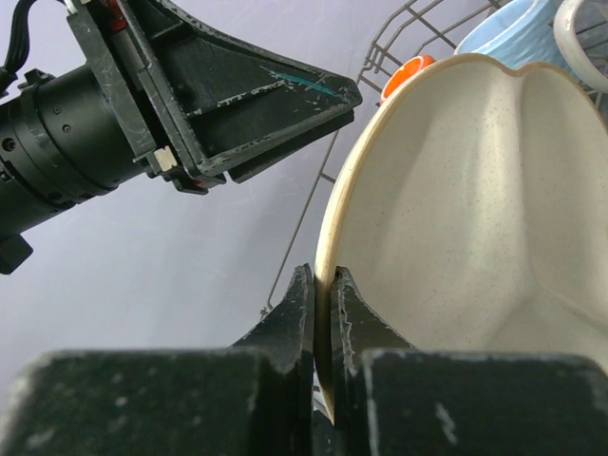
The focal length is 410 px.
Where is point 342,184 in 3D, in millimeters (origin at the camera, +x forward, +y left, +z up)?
(130, -12, 14)

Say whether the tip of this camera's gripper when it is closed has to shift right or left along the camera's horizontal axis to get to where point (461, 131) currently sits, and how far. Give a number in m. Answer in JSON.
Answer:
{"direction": "right", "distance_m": 0.057}

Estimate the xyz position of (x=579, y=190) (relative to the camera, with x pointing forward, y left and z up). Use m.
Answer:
(0.199, -0.140, 0.019)

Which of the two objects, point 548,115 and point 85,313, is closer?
point 548,115

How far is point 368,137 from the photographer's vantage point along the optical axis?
13.3cm

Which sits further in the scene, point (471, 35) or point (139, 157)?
point (471, 35)

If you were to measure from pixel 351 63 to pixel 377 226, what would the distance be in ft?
1.81

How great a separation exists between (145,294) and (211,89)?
45.6 cm

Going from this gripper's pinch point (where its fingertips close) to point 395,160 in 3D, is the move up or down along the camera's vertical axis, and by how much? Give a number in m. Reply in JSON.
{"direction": "up", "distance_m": 0.042}

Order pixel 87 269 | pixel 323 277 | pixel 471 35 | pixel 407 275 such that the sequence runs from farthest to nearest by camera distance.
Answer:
pixel 87 269 > pixel 471 35 > pixel 407 275 > pixel 323 277

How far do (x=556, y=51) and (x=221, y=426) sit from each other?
1.395 feet

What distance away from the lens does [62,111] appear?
0.622 feet

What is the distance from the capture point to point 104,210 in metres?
0.55

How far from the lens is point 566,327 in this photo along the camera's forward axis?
7.52 inches

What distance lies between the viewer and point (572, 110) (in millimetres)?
190

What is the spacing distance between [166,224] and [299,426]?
1.801ft

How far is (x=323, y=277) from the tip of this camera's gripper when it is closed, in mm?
26

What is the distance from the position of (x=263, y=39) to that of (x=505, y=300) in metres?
0.53

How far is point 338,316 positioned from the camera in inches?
3.79

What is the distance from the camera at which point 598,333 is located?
198 millimetres

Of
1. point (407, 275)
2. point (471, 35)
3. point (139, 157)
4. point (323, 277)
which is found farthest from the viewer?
point (471, 35)

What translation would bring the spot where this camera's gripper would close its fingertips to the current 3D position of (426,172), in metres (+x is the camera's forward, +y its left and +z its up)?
(0.010, -0.040, 0.039)

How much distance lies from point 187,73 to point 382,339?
6.13 inches

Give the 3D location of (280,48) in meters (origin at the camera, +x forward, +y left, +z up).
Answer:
(0.596, 0.033, 0.259)

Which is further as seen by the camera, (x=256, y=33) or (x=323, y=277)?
(x=256, y=33)

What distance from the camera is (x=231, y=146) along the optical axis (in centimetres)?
18.6

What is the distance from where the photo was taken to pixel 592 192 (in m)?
0.20
